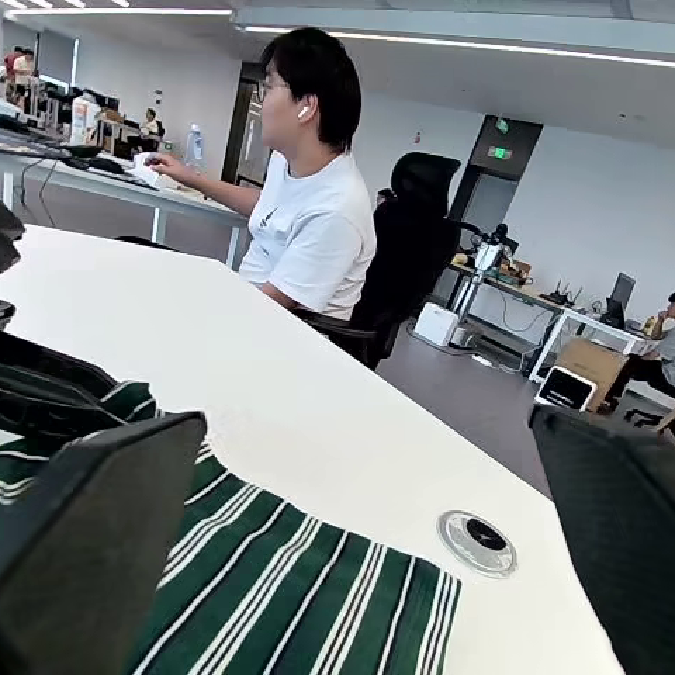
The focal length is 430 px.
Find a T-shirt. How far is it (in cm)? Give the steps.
Pixel: (312, 246)
Edges: (291, 297), (339, 156)
Apparent span = sqrt((339 - 291)^2 + (297 - 156)^2) = 149 px
True span ≈ 36.3 cm
Depth = focal length * true span / apparent span = 430 * 36.3 / 149 = 104.8 cm
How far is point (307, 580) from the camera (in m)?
0.24
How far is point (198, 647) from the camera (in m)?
0.19
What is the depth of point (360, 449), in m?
0.39
